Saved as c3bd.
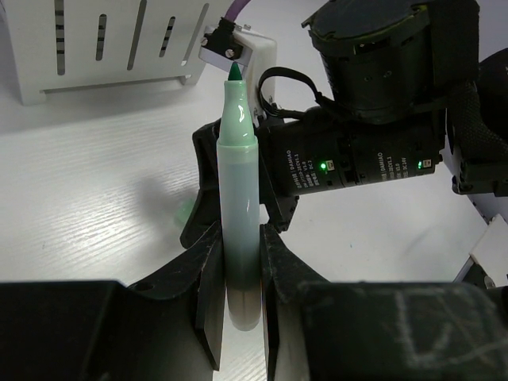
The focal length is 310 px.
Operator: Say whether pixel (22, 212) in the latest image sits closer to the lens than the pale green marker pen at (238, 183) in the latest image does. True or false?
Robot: false
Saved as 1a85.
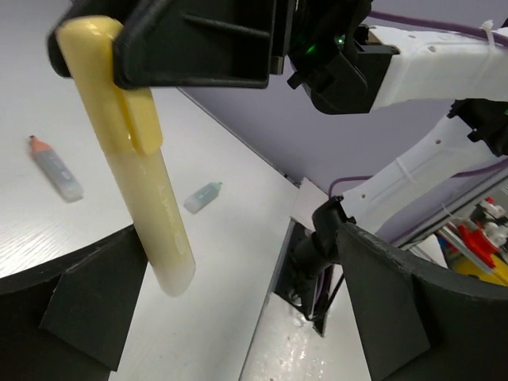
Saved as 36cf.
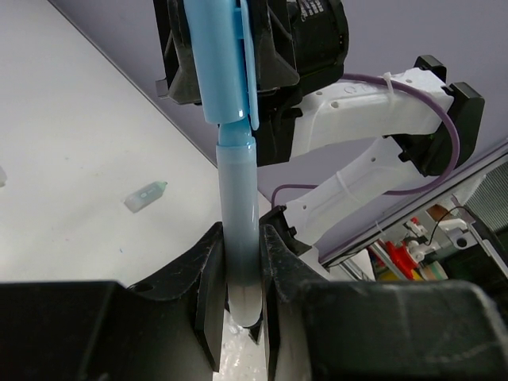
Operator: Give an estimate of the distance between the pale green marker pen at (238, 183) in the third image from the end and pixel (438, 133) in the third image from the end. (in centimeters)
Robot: distance from the pale green marker pen at (238, 183) in the third image from the end to pixel (438, 133) in the third image from the end is roughly 14.1 cm
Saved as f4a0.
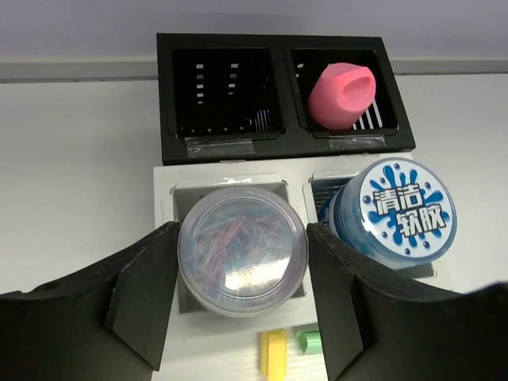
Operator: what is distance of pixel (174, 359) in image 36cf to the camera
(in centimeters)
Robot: Pixel (174, 359) in image 36cf appears at a camera distance of 5.3 cm.
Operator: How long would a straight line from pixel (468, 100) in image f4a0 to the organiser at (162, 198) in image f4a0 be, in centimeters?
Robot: Measured point to point, pixel (468, 100) in image f4a0 and the organiser at (162, 198) in image f4a0 are 45.0 cm apart.
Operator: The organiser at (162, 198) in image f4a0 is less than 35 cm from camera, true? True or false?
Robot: true
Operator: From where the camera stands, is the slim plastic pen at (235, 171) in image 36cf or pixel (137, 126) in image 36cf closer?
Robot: For the slim plastic pen at (235, 171) in image 36cf versus pixel (137, 126) in image 36cf, closer to the camera is the slim plastic pen at (235, 171) in image 36cf.
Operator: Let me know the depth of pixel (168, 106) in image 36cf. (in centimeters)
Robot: The range from the camera to pixel (168, 106) in image 36cf is 74.6 cm.
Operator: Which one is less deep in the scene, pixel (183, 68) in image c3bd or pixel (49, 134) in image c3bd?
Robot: Of pixel (183, 68) in image c3bd and pixel (49, 134) in image c3bd, the lower depth value goes to pixel (49, 134) in image c3bd.
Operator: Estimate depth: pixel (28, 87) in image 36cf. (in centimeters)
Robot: The distance from the camera to pixel (28, 87) in image 36cf comes out to 45.3 cm.
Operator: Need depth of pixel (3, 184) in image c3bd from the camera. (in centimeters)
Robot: The image puts pixel (3, 184) in image c3bd at a depth of 24.6 cm.
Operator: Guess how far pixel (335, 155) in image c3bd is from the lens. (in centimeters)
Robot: The distance between the lens and pixel (335, 155) in image c3bd is 20.5 cm.
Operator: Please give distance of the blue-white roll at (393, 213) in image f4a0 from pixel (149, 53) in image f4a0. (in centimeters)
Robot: A string stretched from the blue-white roll at (393, 213) in image f4a0 to pixel (149, 53) in image f4a0 would measure 34.2 cm.
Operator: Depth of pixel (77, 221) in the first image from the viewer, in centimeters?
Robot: The camera depth at pixel (77, 221) in the first image is 26.1 cm.
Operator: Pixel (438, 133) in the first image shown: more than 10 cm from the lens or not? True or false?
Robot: true
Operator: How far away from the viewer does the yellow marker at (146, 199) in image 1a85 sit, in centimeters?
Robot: The yellow marker at (146, 199) in image 1a85 appears at a camera distance of 12.0 cm.
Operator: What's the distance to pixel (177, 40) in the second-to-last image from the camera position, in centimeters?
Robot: Pixel (177, 40) in the second-to-last image appears at a camera distance of 10.1 cm.
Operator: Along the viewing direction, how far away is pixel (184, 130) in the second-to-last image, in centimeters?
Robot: The depth of pixel (184, 130) in the second-to-last image is 76.7 cm.
